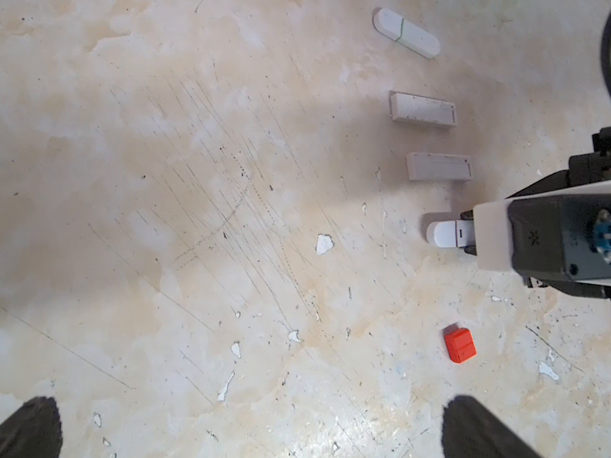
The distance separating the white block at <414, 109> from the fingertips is 25.9 centimeters.
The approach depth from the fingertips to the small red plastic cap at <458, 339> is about 13.7 centimeters.
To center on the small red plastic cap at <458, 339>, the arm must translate right.
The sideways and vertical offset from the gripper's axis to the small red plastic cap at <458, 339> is 14.1 centimeters right and 11.5 centimeters down.
